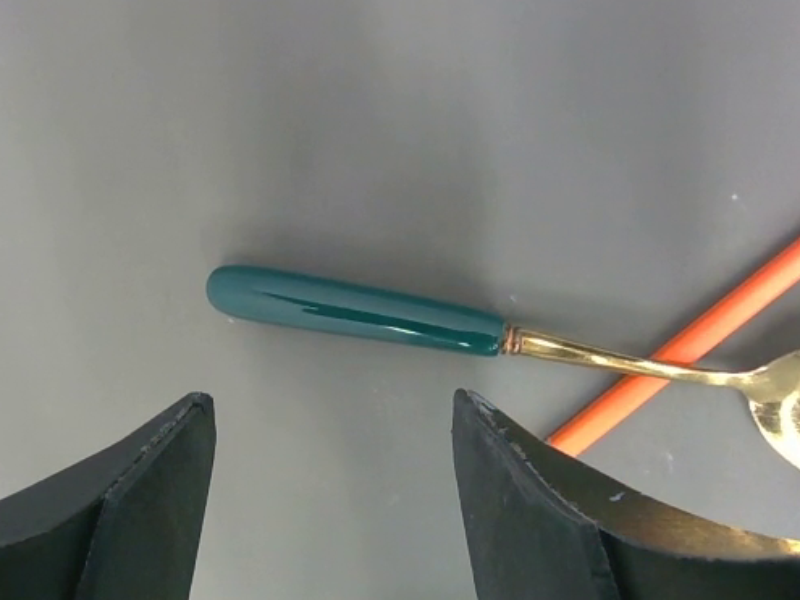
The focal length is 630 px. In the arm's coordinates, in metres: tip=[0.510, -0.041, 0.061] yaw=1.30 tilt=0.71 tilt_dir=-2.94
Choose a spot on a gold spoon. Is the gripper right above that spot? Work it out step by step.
Gold spoon: pixel (791, 393)
Going straight down, the gripper lands at: (378, 362)
Error right in the picture ≈ 0.100 m
Error up in the picture ≈ 0.004 m
Picture right, in the arm's axes = (cos(yaw), sin(yaw)) = (cos(1.30), sin(1.30)) = (0.267, 0.964)
Picture up, in the arm's axes = (-sin(yaw), cos(yaw)) = (-0.964, 0.267)
Move = error right × picture right + error up × picture up = 0.100 × (0.267, 0.964) + 0.004 × (-0.964, 0.267) = (0.023, 0.097) m
Target = tip + move = (0.510, -0.041) + (0.023, 0.097) = (0.533, 0.056) m
Distance to move = √(0.023² + 0.097²) = 0.100 m
Lined up (within 0.02 m)? 0.100 ≥ 0.02, so no
